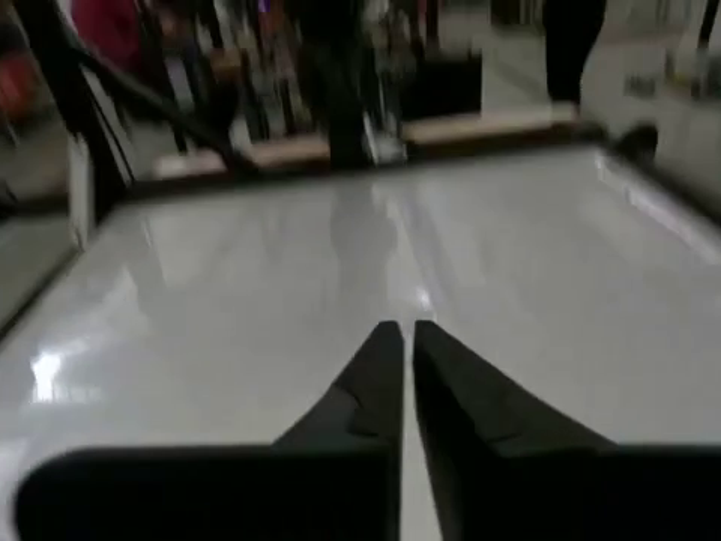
[request] For this image, determine the depth of point [296, 229].
(1) 110.5 centimetres
(2) 58.7 centimetres
[reply] (2) 58.7 centimetres
[request] Which of point [418, 308] and point [272, 263] is at the greater distance from the camera?
(1) point [272, 263]
(2) point [418, 308]
[reply] (1) point [272, 263]
[request] Looking at this photo, what's the depth of point [391, 386]?
(1) 13.2 centimetres
(2) 7.3 centimetres
[reply] (2) 7.3 centimetres
[request] depth check: point [442, 179] beyond point [657, 263]?
(1) Yes
(2) No
[reply] (1) Yes
[request] Depth estimate for point [104, 307], please.
(1) 6.0 centimetres
(2) 49.1 centimetres
(3) 12.1 centimetres
(4) 24.4 centimetres
[reply] (2) 49.1 centimetres
